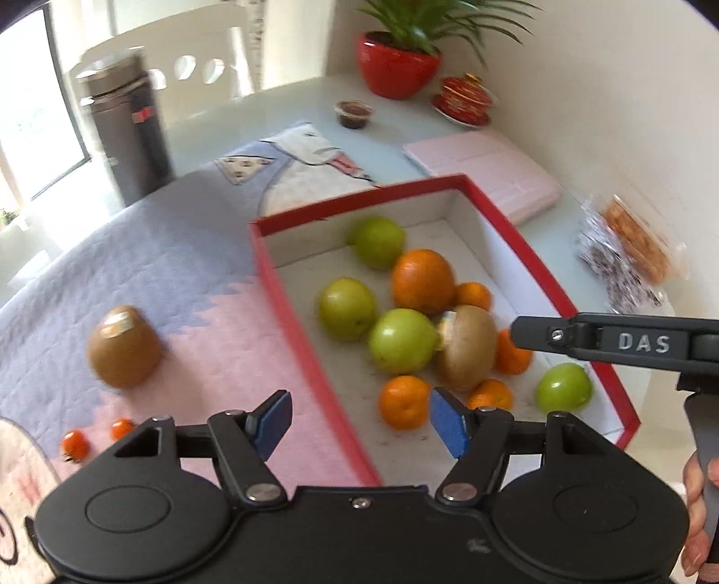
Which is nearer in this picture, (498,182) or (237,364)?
(237,364)

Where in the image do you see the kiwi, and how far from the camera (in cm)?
(468, 346), 23.9 cm

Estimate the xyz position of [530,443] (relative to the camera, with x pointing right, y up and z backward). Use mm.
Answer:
(50, -38, -85)

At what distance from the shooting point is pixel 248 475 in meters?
0.065

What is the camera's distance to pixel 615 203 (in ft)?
1.095

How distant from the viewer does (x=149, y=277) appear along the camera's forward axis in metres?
0.266

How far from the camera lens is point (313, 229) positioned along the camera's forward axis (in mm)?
276

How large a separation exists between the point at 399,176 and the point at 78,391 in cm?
43.9

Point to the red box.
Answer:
(310, 324)

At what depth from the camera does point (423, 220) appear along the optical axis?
1.137ft

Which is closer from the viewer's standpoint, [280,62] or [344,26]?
[344,26]

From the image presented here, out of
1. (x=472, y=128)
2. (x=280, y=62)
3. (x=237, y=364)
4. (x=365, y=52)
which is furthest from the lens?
(x=280, y=62)

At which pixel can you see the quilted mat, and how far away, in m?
(171,270), 0.274 m

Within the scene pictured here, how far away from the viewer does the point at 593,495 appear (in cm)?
4.9

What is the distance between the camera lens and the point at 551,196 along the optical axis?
0.455m

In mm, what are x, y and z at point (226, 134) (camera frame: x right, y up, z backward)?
(-196, 264, -411)

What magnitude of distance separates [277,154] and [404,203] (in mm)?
163

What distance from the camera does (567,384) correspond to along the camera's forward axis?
238 mm

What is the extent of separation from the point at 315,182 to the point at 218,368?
221 millimetres

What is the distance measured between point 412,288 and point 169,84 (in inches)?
22.95
